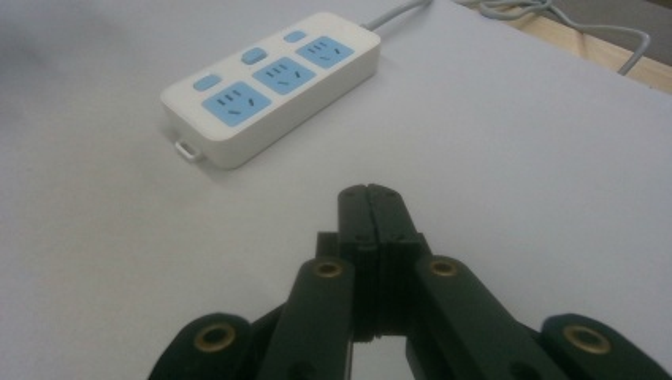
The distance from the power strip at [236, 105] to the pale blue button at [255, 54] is 5.5 cm.
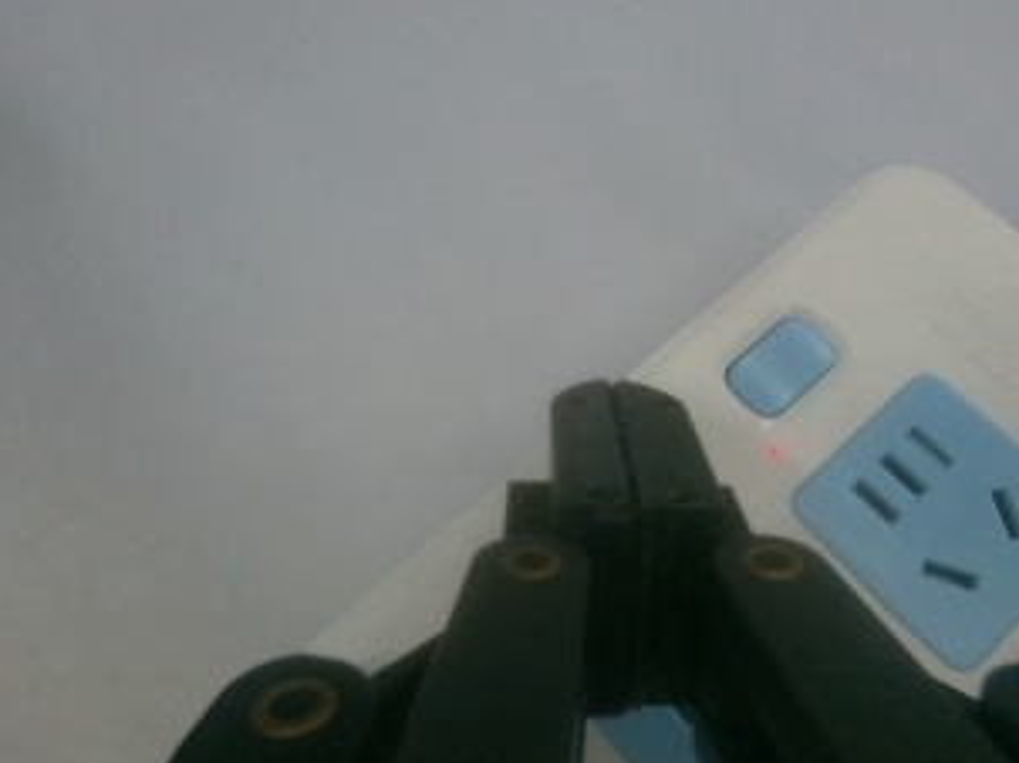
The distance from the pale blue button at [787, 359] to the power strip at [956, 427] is 2.8 cm.
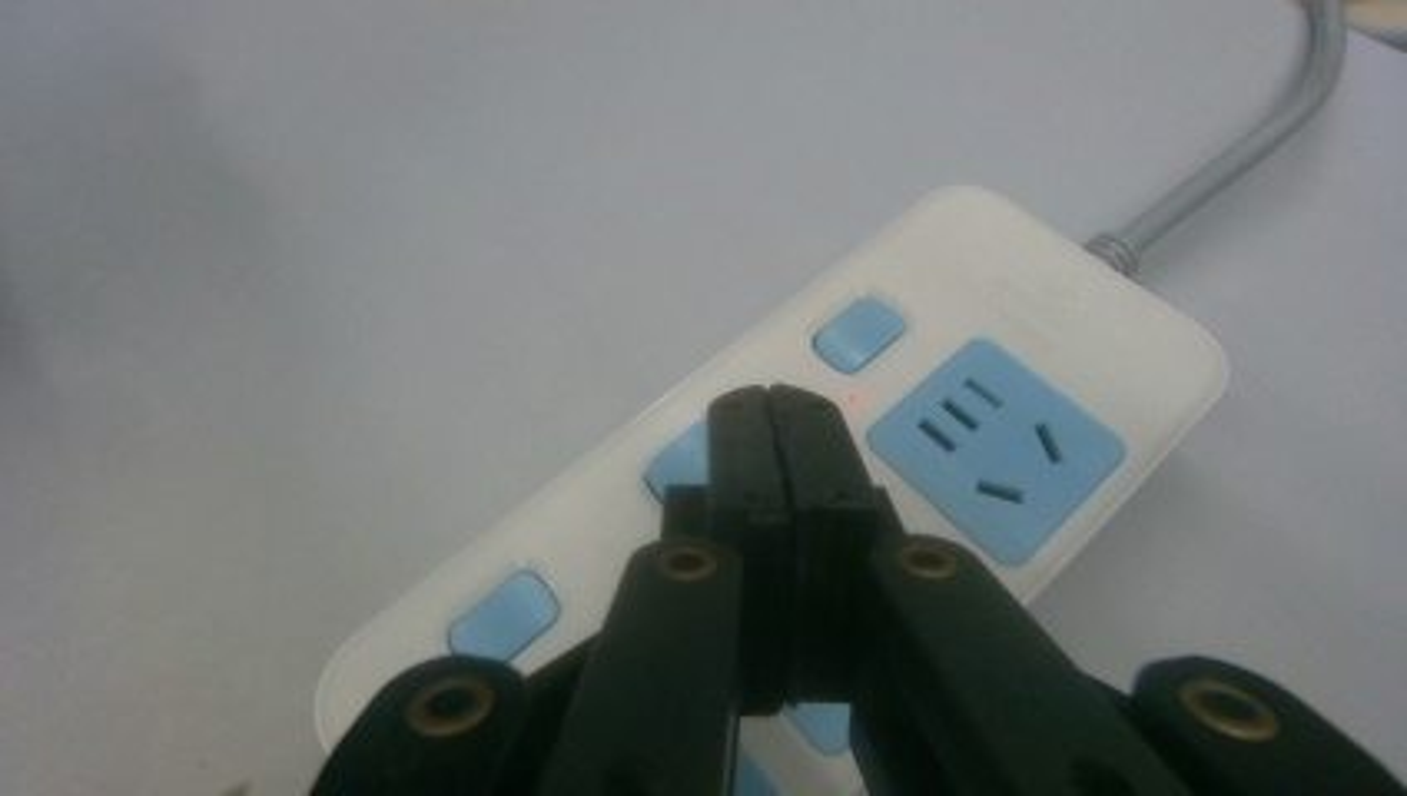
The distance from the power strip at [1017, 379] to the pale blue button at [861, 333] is 3.0 cm.
